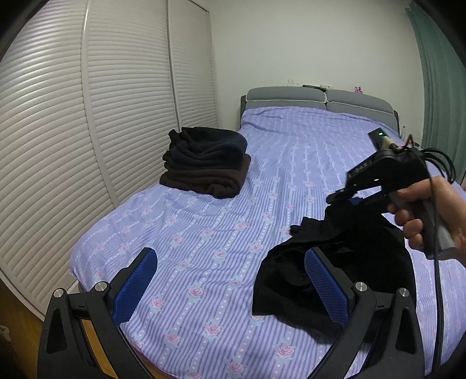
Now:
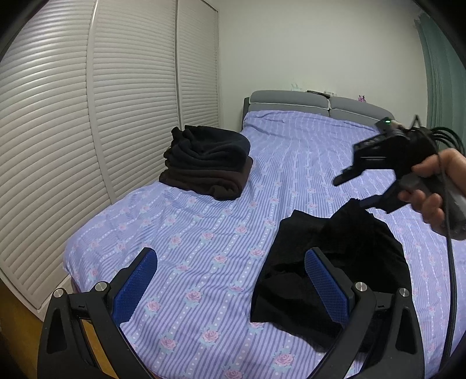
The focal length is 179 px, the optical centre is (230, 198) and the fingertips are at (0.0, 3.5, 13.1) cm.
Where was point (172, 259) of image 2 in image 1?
[174, 257]
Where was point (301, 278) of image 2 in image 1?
[301, 272]
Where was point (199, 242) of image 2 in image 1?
[200, 240]
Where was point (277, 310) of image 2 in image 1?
[278, 303]
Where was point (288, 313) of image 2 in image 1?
[289, 305]
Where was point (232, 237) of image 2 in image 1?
[232, 233]
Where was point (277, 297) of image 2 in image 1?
[276, 289]
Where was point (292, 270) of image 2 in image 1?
[292, 263]
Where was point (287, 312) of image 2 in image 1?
[287, 305]
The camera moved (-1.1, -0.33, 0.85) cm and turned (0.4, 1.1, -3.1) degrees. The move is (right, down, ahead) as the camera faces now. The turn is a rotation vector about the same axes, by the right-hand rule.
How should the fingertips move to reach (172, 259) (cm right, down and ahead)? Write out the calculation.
Match in image 1: (174, 257)
Lens distortion: small
Corrected for the turn = (174, 257) rotated by (-0.4, -1.1, 3.1) degrees = (167, 256)
Shift in x = 167 − 172 = -5 px, too small to triangulate
Estimated depth ≈ 30.3 cm
Right of the camera ≈ -10.6 cm
Down from the camera ≈ 11.2 cm
Offset = (right, down, depth) − fingertips = (-10.6, 11.2, 30.3) − (0.0, 3.5, 13.1) = (-10.6, 7.7, 17.2) cm
Between the fingers? no
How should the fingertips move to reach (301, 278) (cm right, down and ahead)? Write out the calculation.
Match in image 1: (301, 272)
Lens distortion: too large to triangulate
Estimated depth ≈ 23.5 cm
Right of the camera ≈ 10.6 cm
Down from the camera ≈ 12.0 cm
Offset = (right, down, depth) − fingertips = (10.6, 12.0, 23.5) − (0.0, 3.5, 13.1) = (10.6, 8.5, 10.4) cm
Between the fingers? no
